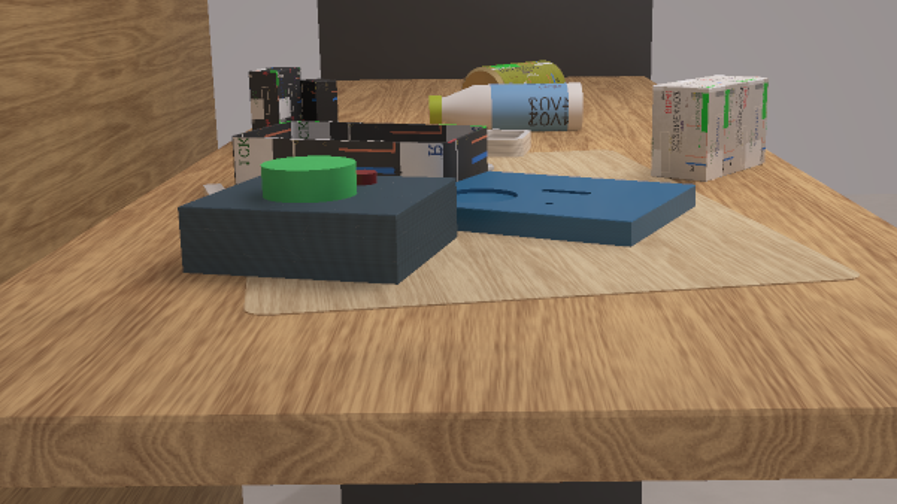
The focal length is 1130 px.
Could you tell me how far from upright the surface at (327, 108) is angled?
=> 0°
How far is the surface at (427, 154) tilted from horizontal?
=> 90°
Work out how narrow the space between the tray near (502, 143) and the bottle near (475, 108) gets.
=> 0.087m
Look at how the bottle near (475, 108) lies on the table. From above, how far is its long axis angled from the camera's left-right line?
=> 1°
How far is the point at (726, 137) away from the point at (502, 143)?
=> 0.216m
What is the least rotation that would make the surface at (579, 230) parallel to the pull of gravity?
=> 0°
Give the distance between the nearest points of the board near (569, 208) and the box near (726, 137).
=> 0.099m
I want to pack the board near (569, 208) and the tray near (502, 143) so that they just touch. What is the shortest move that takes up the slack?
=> 0.171m
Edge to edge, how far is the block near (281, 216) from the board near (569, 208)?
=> 0.016m
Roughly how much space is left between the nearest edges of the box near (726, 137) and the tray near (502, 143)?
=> 0.154m
